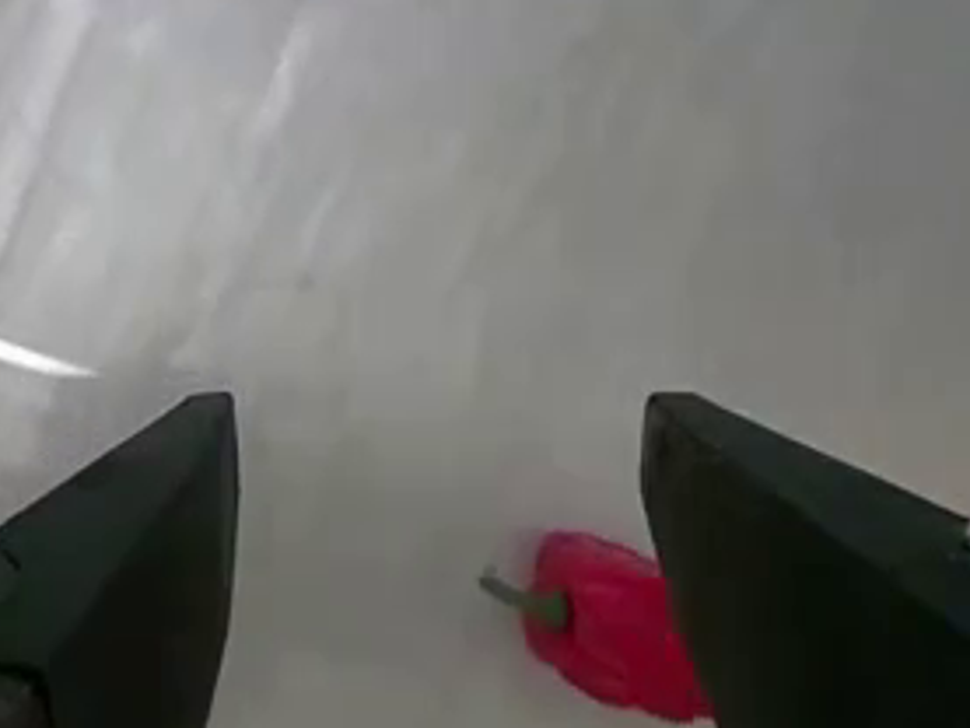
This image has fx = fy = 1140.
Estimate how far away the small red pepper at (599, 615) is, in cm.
16.4
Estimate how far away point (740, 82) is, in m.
0.205
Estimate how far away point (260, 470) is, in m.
0.180
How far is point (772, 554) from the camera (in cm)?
8.2
